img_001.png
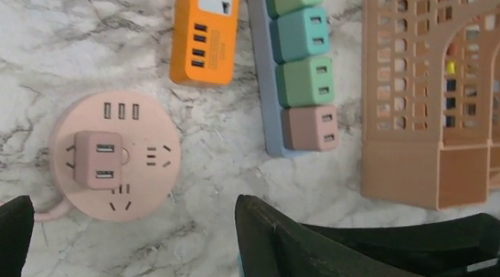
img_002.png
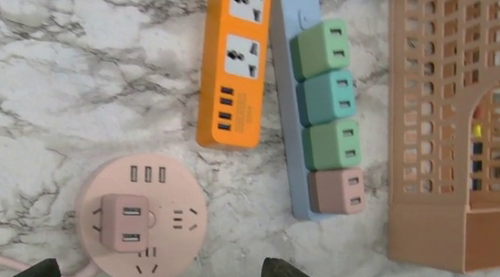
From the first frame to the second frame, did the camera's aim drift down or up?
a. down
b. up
b. up
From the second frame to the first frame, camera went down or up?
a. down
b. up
a. down
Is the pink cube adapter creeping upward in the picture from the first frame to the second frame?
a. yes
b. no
b. no
